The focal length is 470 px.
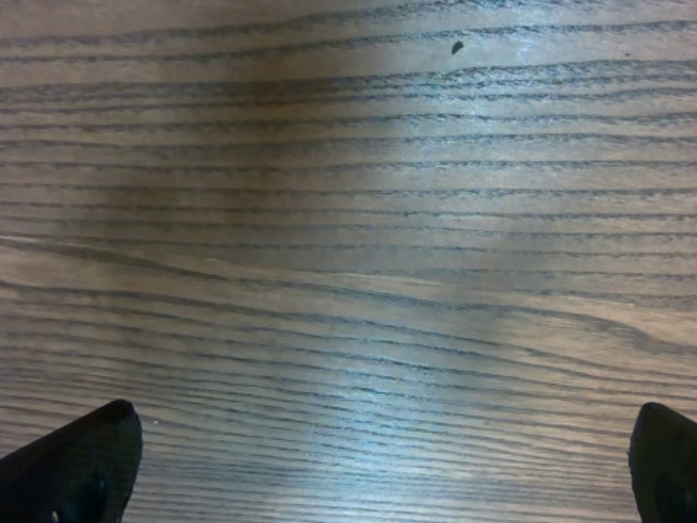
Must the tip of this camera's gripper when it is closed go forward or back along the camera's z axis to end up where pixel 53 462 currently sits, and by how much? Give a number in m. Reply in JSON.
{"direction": "back", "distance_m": 0.024}

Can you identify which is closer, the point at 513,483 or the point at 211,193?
the point at 211,193

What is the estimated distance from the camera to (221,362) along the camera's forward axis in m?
0.151

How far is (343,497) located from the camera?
16.8cm

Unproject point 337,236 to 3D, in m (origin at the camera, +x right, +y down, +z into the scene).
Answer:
(-0.003, -0.007, 0.138)

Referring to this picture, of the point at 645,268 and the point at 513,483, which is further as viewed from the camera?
the point at 513,483

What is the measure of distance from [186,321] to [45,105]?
69 mm

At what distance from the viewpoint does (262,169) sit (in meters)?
0.132

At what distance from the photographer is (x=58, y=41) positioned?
0.123 meters

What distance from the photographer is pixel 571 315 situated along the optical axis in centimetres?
14.4

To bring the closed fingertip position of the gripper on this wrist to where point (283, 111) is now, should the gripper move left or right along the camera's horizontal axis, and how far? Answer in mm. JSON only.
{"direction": "left", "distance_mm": 22}

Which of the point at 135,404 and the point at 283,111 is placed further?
the point at 135,404

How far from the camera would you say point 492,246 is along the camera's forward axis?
138mm

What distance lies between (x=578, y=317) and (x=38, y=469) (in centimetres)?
13.9

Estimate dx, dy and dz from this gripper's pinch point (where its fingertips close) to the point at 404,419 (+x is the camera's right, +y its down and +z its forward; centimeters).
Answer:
(1.4, 1.9, 6.2)

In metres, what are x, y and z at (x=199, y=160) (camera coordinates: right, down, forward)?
(-0.041, -0.028, 0.132)

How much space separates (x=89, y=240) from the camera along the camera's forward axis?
0.140m

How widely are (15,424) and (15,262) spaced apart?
57 millimetres

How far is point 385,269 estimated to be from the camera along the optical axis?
14.1 cm

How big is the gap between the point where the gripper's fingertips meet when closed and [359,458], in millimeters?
76

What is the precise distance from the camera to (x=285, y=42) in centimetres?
12.2

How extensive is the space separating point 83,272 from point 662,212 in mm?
172

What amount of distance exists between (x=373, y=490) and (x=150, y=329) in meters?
0.094

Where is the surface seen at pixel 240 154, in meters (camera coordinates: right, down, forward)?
(-0.029, -0.029, 0.131)

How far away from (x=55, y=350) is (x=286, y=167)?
93mm
